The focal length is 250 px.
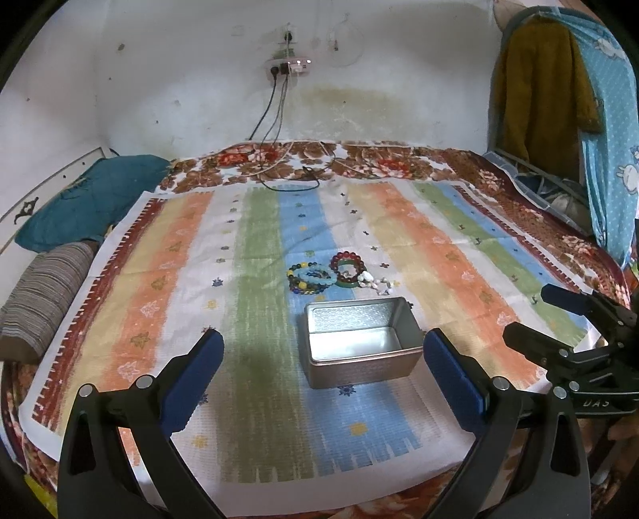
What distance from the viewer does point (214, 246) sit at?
1.703 feet

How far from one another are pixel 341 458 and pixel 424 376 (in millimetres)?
160

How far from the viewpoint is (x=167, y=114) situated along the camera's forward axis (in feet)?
2.600

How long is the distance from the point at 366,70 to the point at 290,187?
69.0cm

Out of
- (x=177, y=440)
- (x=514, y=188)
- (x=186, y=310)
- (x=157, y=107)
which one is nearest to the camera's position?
(x=177, y=440)

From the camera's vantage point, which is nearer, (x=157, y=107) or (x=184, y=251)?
(x=184, y=251)

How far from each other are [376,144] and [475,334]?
984 millimetres

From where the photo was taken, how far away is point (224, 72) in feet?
2.449

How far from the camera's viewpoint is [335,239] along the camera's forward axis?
55.1 centimetres

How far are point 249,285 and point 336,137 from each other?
34.87 inches

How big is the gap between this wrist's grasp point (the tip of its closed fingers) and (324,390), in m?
0.198

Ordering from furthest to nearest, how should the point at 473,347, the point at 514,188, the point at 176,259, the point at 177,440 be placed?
the point at 514,188, the point at 176,259, the point at 473,347, the point at 177,440

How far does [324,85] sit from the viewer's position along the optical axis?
868mm

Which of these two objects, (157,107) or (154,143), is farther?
(154,143)

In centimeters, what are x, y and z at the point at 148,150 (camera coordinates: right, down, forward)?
(-83.6, -53.8, 86.1)

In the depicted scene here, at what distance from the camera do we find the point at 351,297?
42.3cm

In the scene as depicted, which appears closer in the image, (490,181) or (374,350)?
(374,350)

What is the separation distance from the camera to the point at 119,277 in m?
0.416

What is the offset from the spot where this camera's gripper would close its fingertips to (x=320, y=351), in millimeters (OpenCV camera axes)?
(-4, 88, 199)

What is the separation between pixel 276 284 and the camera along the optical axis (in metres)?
0.438

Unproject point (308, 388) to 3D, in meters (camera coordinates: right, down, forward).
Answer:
(-0.019, 0.159, 0.284)

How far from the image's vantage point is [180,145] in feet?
2.944

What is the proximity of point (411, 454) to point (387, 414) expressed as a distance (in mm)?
63

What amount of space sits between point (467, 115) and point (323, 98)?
812 millimetres

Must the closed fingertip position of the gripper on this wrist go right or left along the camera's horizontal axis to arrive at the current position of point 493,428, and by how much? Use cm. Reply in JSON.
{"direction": "right", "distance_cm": 4.9}

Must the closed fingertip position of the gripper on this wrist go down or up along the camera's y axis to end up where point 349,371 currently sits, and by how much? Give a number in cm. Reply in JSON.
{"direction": "down", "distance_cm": 9.1}

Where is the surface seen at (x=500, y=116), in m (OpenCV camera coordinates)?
(0.994, -0.827, 0.925)
